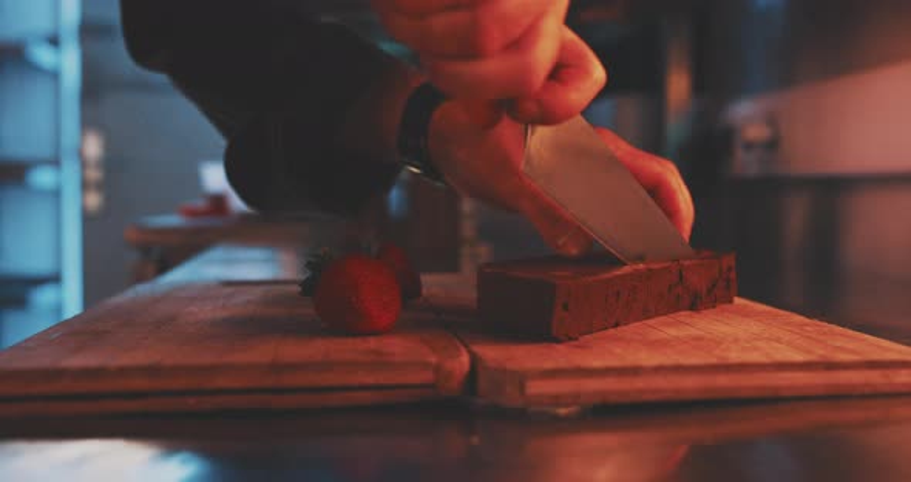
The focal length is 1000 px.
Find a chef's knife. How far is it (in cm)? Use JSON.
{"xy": [599, 192], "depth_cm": 50.4}
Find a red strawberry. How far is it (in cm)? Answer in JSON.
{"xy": [357, 295], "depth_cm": 44.4}
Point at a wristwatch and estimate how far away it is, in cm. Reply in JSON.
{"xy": [420, 132], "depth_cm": 57.0}
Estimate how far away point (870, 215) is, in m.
0.664
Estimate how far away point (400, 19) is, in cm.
35.1
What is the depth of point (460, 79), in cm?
36.0
